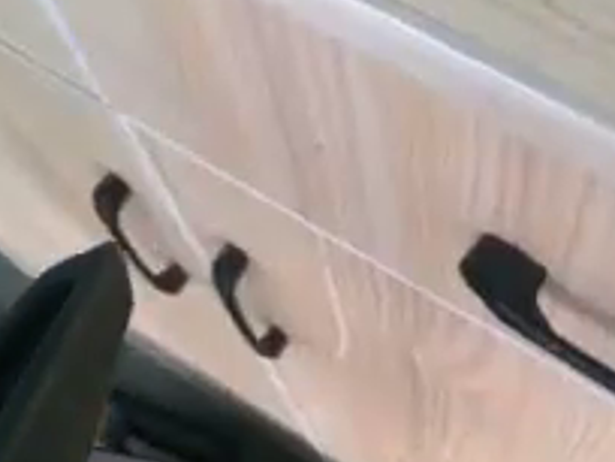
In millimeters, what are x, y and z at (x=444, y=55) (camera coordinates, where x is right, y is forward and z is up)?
(29, 208, 36)

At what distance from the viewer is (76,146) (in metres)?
0.483

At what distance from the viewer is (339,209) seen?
1.081ft

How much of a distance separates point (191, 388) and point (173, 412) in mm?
33

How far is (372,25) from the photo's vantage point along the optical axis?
0.215 metres

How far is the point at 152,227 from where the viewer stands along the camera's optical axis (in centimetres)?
54.2

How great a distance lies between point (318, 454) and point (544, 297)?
75.7 cm

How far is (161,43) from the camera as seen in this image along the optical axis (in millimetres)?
297

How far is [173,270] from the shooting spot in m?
0.598

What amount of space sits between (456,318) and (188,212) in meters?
0.156

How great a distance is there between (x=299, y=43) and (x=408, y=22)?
0.131 feet

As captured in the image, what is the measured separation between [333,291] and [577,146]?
9.31 inches

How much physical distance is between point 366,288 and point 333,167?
0.104 m

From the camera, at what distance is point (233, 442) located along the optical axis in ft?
3.534

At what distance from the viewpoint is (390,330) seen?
1.397ft

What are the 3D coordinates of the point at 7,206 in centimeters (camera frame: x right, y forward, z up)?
(-23.5, 82.9, 1.7)

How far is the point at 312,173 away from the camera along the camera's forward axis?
0.316m

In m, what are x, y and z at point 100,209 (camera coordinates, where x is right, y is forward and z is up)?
(-0.101, 0.511, 0.009)
